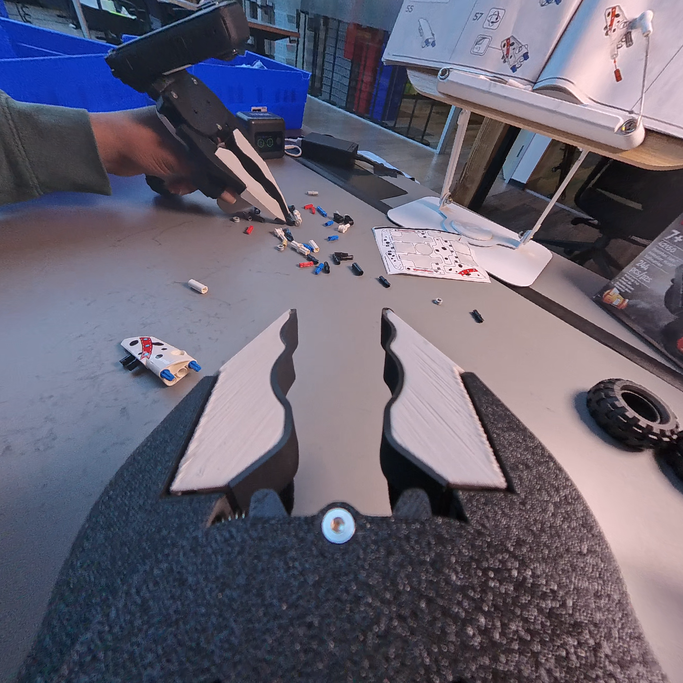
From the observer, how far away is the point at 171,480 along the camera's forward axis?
63 millimetres

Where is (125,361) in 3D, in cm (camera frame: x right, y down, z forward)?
(-14.6, 1.4, 19.4)

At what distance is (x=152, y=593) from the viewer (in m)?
0.04

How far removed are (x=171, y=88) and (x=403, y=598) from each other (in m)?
0.38

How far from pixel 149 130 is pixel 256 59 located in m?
0.60

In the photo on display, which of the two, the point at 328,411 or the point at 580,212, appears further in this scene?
the point at 580,212

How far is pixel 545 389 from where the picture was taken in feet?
0.82

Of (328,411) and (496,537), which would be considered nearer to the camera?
(496,537)

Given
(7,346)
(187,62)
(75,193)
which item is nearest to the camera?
(7,346)

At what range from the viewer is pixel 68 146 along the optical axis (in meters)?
0.27

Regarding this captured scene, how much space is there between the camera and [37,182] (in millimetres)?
276

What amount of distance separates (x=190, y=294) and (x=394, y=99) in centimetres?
515.4

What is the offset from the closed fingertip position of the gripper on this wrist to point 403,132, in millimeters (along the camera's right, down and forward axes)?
(865, -2887, 3819)

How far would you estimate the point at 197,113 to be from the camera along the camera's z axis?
277 mm

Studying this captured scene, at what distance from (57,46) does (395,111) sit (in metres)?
4.80

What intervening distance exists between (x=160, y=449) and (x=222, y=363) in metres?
0.15

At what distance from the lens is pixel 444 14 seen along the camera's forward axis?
1.058 ft

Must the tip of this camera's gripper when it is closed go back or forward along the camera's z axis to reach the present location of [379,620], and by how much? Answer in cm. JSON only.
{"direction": "back", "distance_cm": 11.1}

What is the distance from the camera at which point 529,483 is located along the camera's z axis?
63 millimetres

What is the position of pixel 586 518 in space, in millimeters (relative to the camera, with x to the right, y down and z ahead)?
(49, 35, 57)

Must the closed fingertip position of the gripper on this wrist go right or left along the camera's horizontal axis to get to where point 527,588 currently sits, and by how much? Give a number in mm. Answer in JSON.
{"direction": "right", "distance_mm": 29}

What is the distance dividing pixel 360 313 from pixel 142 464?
227 millimetres

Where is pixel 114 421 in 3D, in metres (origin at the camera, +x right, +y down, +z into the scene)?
(-0.136, 0.048, 0.172)

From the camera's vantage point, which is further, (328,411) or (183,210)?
(183,210)

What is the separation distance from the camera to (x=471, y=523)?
0.06m

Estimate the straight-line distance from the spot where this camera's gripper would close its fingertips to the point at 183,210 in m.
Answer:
0.31

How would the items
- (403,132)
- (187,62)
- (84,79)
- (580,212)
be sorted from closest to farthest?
1. (187,62)
2. (84,79)
3. (580,212)
4. (403,132)
